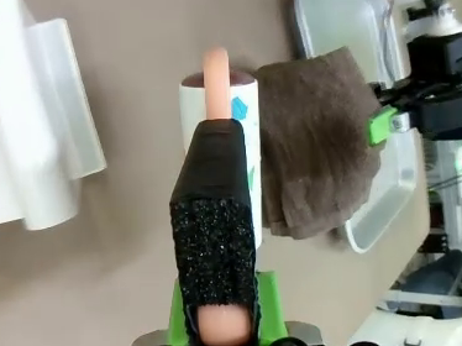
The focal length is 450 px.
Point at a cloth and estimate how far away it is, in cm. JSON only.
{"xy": [319, 103], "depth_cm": 33.7}
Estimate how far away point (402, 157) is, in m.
0.764
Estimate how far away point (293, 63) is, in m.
0.336
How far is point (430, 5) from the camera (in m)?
0.378
